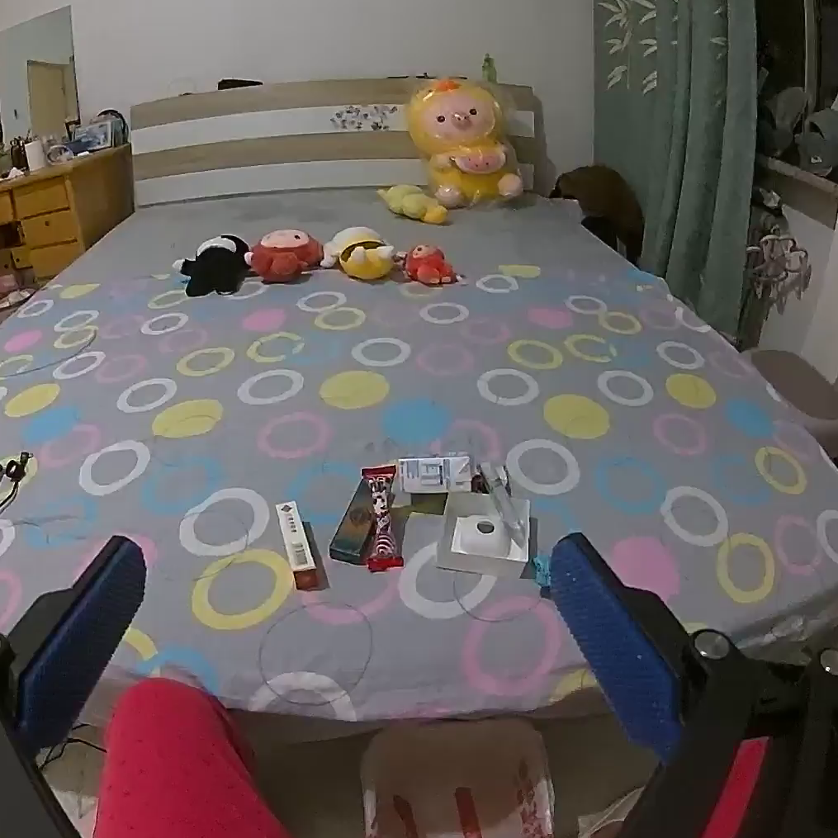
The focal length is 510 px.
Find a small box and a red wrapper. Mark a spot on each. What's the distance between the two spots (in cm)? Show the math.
Small box: at (466, 547), depth ≈ 51.5 cm
Red wrapper: at (384, 551), depth ≈ 52.0 cm
Gap in the image plane ≈ 8.9 cm
Depth gap = 52.0 − 51.5 = 0.5 cm
Distance = √(gap in the image plane² + depth gap²) = √(8.9² + 0.5²) = 8.9 cm
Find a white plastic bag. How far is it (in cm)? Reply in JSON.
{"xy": [457, 797], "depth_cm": 61.4}
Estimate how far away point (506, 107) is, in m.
1.751
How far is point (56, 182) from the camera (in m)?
1.602
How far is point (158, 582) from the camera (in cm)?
50.1
